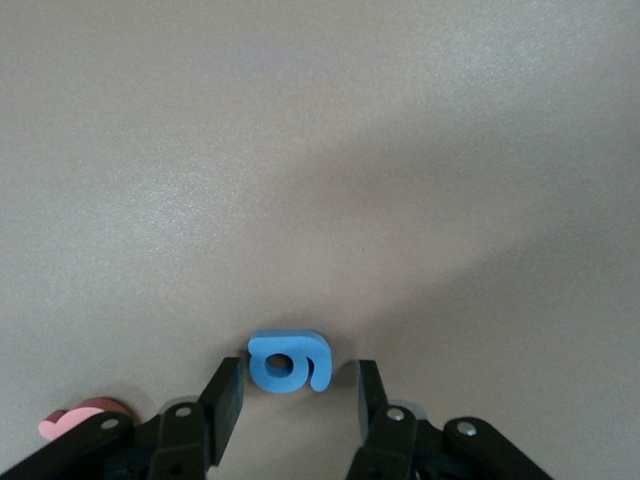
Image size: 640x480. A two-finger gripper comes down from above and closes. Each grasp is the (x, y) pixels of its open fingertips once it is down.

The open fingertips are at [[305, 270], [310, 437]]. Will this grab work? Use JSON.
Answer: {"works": true}

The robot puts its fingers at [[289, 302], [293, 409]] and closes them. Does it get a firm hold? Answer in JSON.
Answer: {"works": true}

